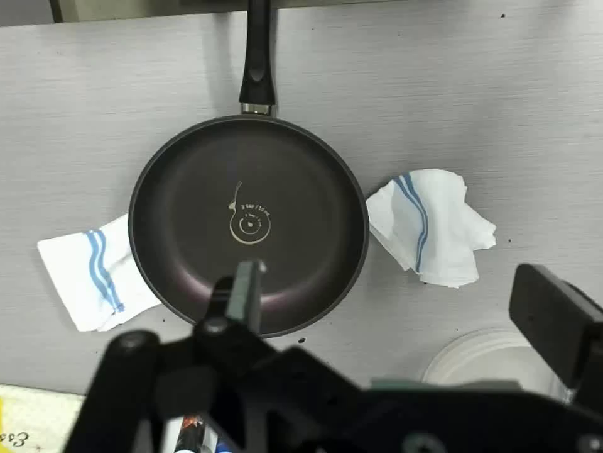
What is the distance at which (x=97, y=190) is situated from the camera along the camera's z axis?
642mm

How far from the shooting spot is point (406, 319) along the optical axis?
713 millimetres

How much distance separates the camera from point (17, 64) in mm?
581

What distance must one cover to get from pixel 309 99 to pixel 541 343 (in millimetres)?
498

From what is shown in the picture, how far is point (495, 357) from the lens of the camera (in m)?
0.69

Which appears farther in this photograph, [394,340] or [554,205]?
[394,340]

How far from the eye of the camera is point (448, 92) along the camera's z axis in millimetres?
592

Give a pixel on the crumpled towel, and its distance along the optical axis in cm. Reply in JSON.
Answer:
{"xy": [445, 233], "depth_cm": 65.8}

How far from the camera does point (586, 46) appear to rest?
572 mm

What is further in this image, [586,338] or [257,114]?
[257,114]

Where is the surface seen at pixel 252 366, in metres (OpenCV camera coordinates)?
(-0.010, 0.029, 0.096)

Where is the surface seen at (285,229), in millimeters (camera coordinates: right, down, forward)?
(-23, 5, 656)

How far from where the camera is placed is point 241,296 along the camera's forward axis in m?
0.13

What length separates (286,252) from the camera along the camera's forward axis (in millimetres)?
668

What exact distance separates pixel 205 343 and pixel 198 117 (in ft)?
1.76

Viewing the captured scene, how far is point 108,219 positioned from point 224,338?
608 mm

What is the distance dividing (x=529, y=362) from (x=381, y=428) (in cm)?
71.9

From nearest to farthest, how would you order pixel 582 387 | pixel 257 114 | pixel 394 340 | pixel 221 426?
pixel 582 387, pixel 221 426, pixel 257 114, pixel 394 340
